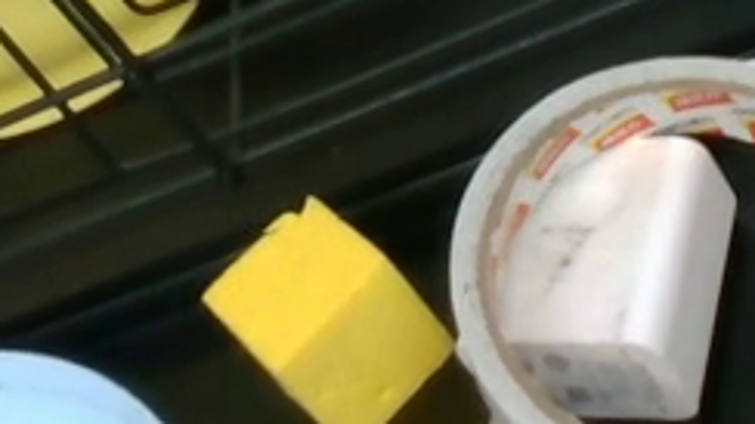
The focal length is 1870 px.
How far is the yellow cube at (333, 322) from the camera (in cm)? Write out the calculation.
Actual size ≈ 4.9 cm
Endpoints: (256, 245), (409, 399)
Size in the image = √((409 − 256)² + (399 − 245)²) = 217 px
Depth = focal length × actual size ÷ size in the image = 1870 × 4.9 ÷ 217 = 42.2 cm
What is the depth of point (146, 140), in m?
0.533
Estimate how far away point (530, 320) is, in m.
0.386
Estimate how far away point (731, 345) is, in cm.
39.5
